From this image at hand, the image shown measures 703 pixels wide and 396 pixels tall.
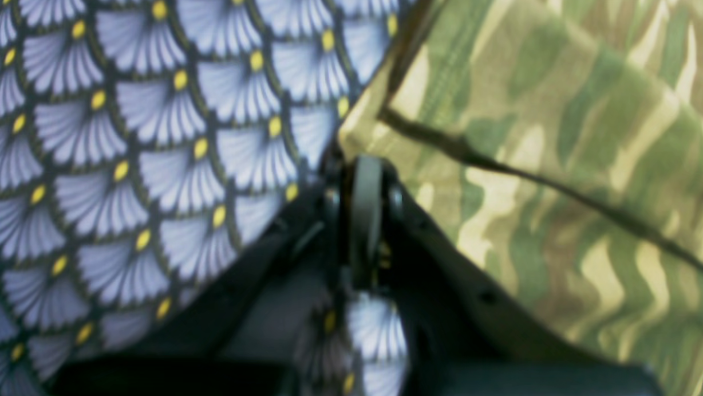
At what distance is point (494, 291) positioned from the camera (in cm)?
6.3

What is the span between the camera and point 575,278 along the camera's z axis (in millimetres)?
127

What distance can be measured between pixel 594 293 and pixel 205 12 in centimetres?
18.8

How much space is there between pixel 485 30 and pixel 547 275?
100 millimetres

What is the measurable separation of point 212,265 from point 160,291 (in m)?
0.019

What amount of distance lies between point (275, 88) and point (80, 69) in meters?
0.066

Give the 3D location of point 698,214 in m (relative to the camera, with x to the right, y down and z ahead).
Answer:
(0.157, 0.008, 0.137)

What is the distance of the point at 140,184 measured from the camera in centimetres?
10.9

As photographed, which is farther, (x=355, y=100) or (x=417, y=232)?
(x=355, y=100)

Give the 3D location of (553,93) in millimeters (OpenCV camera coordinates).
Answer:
(84, -43, 128)

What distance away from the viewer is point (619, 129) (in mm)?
132

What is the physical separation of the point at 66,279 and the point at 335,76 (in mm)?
118

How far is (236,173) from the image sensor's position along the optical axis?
0.113m

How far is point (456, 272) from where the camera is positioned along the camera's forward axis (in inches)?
2.66

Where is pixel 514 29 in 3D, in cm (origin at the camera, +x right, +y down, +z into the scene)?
(6.4, -6.6, 12.1)

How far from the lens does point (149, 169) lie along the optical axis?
0.359 feet

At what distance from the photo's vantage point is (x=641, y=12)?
0.143 meters

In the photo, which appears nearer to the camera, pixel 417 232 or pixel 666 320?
pixel 417 232

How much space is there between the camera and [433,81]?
4.64 inches

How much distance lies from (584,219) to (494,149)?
5.1 cm
